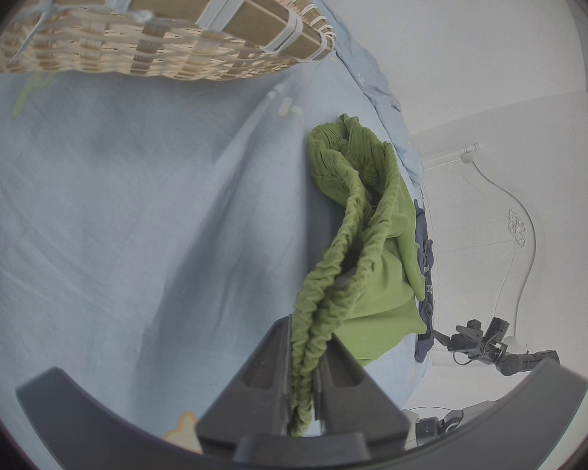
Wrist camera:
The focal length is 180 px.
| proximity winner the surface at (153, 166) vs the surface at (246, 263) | the surface at (153, 166) |
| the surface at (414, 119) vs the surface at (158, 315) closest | the surface at (158, 315) |
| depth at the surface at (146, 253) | 6.5 cm |
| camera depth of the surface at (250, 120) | 11.4 cm |
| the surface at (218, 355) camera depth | 8.0 cm |
